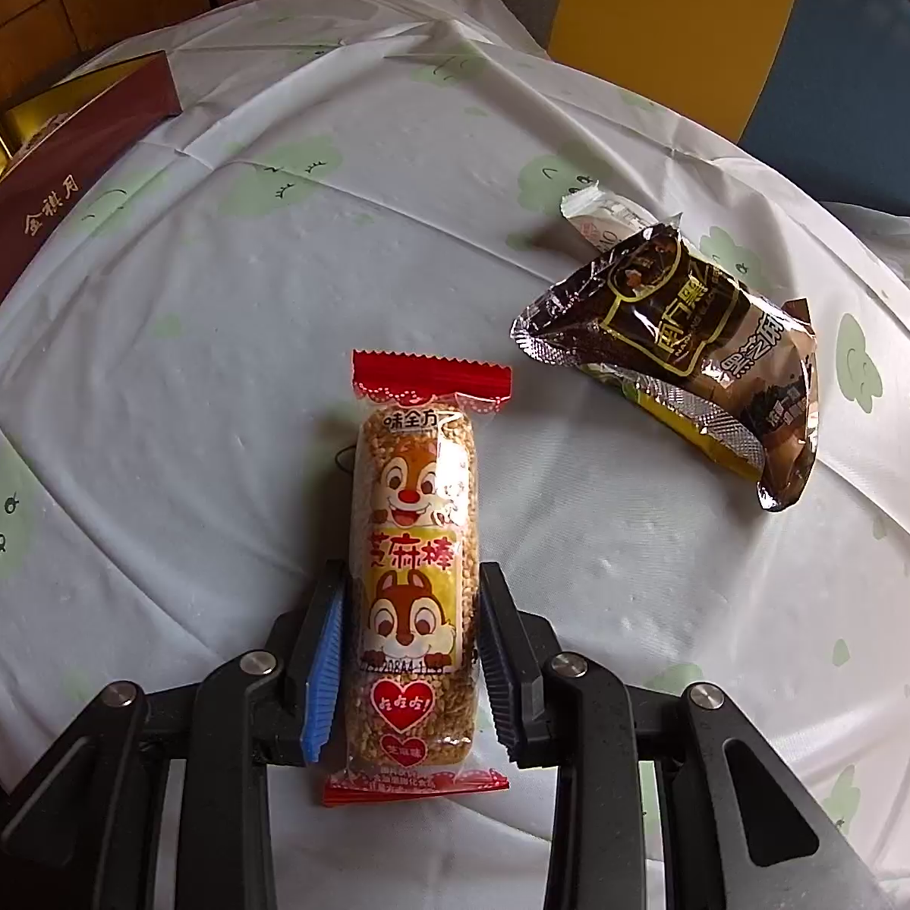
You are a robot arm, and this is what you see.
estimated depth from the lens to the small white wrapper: 6.3 in.
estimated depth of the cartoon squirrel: 3.8 in.
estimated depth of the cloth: 5.9 in.
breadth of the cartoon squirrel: 0.7 in.
